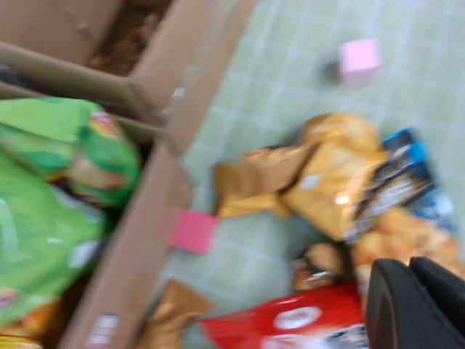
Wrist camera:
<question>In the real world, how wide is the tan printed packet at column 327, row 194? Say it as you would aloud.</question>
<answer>Six centimetres</answer>
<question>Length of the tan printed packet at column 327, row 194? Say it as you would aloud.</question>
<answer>Ten centimetres</answer>
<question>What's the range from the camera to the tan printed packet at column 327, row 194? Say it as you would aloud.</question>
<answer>Forty-five centimetres</answer>
